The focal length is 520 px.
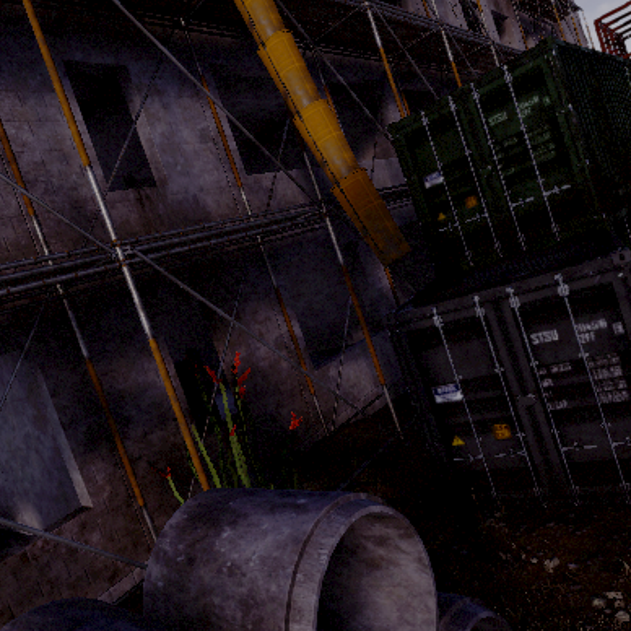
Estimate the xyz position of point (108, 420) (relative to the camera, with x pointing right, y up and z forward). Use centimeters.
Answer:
(-271, -136, 639)

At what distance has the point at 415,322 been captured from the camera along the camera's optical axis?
20.8 feet

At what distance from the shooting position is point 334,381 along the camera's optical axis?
419 inches

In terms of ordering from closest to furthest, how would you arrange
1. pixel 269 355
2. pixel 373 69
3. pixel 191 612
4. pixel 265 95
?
pixel 191 612 < pixel 269 355 < pixel 265 95 < pixel 373 69

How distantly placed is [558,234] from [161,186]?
593cm

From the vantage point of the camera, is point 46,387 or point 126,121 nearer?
point 46,387

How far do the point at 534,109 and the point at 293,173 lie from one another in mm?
4834

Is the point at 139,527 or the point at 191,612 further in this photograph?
the point at 139,527

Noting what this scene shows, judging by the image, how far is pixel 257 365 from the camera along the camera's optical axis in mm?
9055

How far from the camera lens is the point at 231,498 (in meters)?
3.18

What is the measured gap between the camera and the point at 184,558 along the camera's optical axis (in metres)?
2.88

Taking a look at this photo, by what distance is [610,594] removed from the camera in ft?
15.2

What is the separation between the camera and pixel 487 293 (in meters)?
5.98

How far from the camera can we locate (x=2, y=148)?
6270mm

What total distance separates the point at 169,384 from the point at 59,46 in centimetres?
548

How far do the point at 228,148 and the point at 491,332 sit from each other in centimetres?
570

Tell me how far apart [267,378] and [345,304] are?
942cm

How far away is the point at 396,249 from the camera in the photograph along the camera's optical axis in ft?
21.1

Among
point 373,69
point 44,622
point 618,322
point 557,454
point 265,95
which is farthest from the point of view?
point 373,69

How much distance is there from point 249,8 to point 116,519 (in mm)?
6738

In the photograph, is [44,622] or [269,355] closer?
[44,622]

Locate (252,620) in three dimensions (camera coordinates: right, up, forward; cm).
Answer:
(-31, -145, 242)

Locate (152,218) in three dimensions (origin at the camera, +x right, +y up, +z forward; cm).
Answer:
(-260, 152, 792)
